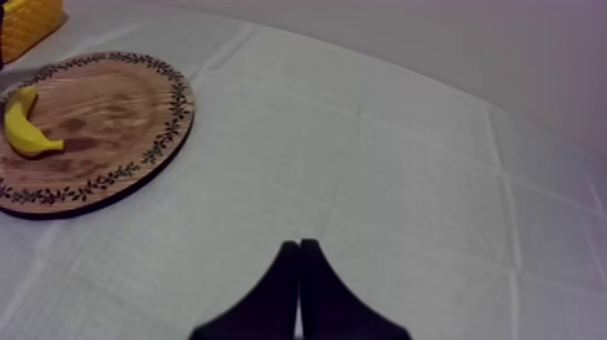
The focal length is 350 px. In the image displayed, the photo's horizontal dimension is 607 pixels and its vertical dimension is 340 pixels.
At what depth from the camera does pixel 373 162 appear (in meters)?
0.41

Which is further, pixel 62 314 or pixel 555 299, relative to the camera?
pixel 555 299

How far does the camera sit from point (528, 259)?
350 millimetres

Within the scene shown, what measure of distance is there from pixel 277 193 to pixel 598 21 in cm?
66.9

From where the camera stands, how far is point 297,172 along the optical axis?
371 mm

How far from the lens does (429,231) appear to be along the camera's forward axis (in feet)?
1.16

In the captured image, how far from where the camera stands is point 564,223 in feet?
1.34

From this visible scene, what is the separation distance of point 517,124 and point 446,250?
0.37 meters

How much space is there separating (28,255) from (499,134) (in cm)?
64.6

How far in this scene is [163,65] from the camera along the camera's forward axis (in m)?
0.44

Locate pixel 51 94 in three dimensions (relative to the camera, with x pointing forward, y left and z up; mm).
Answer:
(361, 345, 101)

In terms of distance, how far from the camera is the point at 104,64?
42.0cm

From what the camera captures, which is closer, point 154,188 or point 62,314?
point 62,314

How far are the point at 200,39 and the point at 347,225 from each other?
1.280 ft

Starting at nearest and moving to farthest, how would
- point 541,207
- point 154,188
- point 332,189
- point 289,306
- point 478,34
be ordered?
point 289,306 < point 154,188 < point 332,189 < point 541,207 < point 478,34

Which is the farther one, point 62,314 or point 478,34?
point 478,34

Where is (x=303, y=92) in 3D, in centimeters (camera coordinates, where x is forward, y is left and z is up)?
(47.7, 1.3, 10.8)

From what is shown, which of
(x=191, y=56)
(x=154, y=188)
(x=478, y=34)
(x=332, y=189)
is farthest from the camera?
(x=478, y=34)

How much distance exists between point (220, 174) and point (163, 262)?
0.369 ft

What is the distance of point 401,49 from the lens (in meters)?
0.59

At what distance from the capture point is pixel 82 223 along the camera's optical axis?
26.2 cm

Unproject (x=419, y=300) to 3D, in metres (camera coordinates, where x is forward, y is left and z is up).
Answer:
(0.292, -0.096, -0.117)

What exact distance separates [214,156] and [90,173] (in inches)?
5.21
